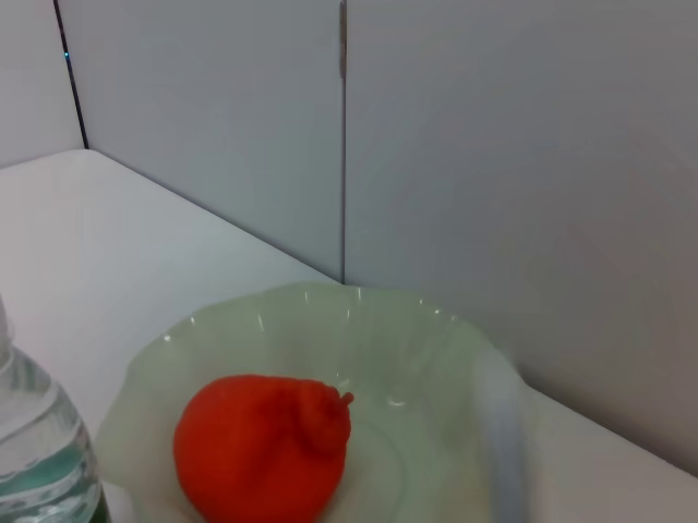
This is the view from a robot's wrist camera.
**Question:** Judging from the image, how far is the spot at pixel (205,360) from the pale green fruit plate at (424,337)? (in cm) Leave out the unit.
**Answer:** 13.3

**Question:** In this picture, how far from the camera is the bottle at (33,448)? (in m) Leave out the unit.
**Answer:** 0.223

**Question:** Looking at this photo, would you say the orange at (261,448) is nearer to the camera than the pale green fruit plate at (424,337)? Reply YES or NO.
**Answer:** YES

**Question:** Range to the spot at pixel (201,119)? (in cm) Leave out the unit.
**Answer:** 58.7

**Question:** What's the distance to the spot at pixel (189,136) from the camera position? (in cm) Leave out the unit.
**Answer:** 61.3

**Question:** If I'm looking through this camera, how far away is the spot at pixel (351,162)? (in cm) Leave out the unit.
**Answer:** 47.5

